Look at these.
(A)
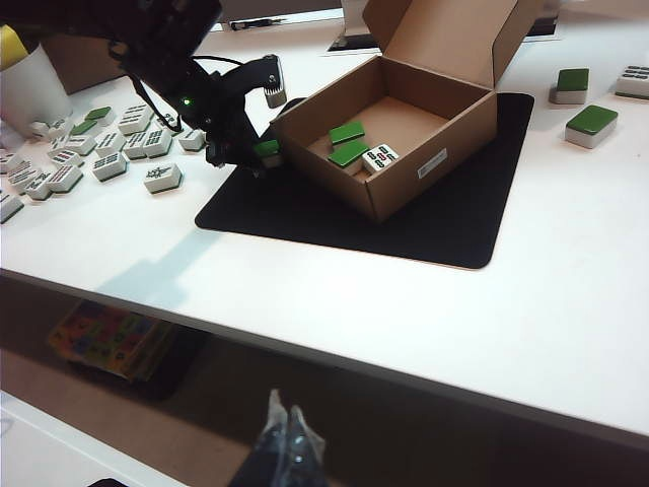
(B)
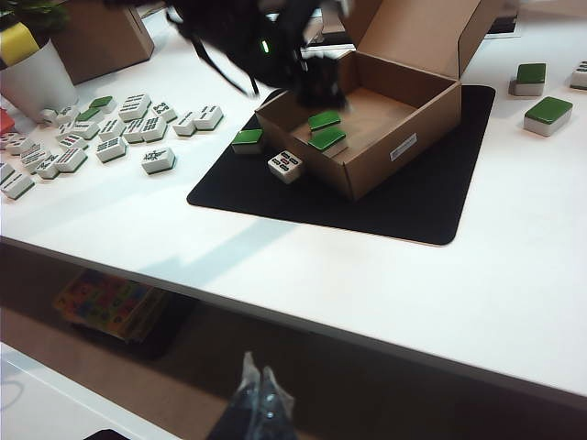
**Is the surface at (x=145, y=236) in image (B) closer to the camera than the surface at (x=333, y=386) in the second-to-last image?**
Yes

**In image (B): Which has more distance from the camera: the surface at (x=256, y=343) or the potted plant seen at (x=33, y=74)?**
The surface at (x=256, y=343)

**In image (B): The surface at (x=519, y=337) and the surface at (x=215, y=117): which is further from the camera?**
The surface at (x=215, y=117)

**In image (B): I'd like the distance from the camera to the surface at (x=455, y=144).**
Roughly 1.7 feet

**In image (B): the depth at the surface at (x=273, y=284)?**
Roughly 1.5 feet

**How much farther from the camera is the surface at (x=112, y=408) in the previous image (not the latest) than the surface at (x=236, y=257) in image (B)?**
3.0 feet

